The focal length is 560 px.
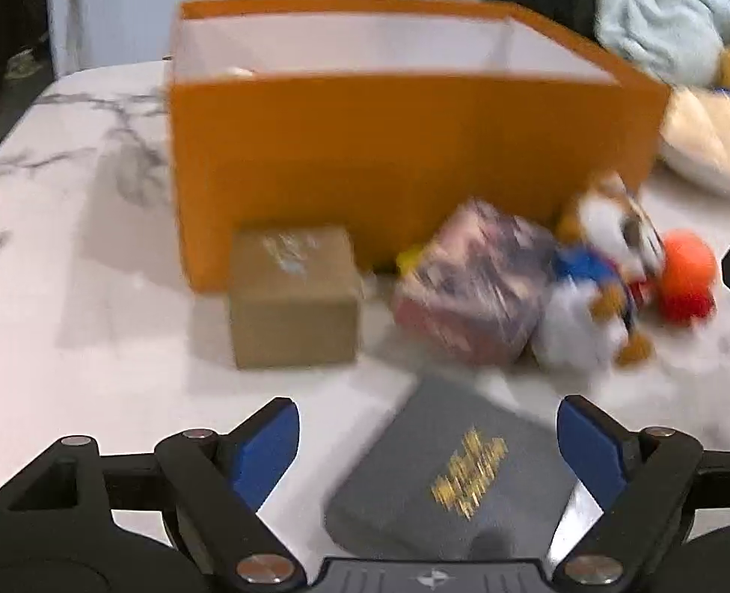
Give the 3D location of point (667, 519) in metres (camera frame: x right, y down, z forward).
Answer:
(0.042, 0.033, 0.067)

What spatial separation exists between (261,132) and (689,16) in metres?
0.788

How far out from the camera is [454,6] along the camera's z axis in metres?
0.422

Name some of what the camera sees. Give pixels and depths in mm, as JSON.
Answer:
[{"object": "orange storage box", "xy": [402, 147], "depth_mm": 262}, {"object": "table", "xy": [21, 297], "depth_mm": 281}]

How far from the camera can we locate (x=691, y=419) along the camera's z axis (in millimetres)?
241

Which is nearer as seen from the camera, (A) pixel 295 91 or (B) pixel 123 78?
(A) pixel 295 91

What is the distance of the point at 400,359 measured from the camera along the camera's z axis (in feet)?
0.878

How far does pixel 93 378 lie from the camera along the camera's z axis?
0.243 metres

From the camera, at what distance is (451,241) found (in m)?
0.265

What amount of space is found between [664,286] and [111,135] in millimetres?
444

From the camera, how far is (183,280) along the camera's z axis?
30.1cm

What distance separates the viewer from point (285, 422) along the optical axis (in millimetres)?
131

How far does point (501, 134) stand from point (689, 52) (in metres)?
0.627

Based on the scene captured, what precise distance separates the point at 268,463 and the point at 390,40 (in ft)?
1.307

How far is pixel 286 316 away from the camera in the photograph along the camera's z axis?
234 millimetres

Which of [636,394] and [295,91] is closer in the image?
[295,91]

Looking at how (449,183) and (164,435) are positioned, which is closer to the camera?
(164,435)

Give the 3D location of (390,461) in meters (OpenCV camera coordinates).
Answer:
(0.008, 0.056, 0.184)
